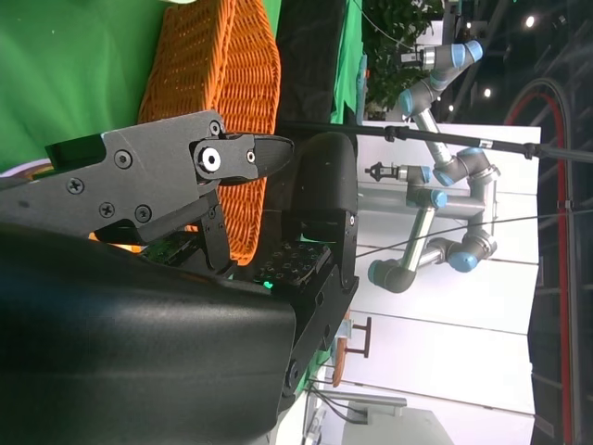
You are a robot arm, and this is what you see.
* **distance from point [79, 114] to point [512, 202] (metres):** 2.01
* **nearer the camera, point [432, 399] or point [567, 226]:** point [432, 399]
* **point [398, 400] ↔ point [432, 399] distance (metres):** 0.57
